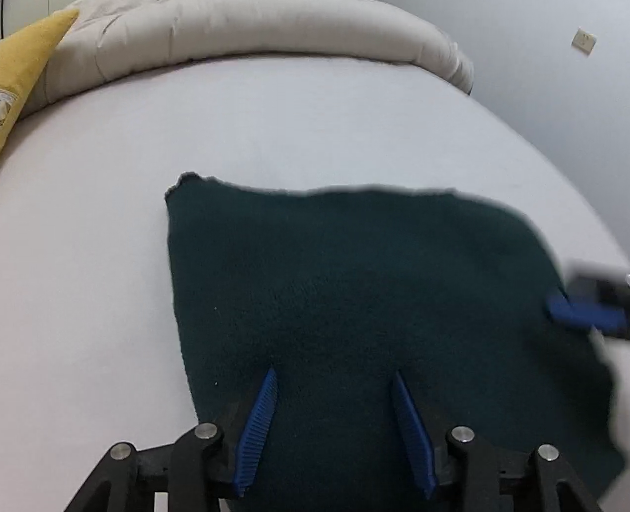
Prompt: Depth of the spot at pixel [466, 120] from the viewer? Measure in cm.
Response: approximately 39.6 cm

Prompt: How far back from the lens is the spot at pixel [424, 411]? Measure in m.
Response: approximately 0.087 m

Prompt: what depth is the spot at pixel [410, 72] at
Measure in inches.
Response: approximately 19.9 in

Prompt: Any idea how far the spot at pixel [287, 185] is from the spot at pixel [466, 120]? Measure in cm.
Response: approximately 33.5 cm

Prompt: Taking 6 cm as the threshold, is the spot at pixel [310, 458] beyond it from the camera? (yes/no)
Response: yes

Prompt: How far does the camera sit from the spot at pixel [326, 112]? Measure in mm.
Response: approximately 336 mm

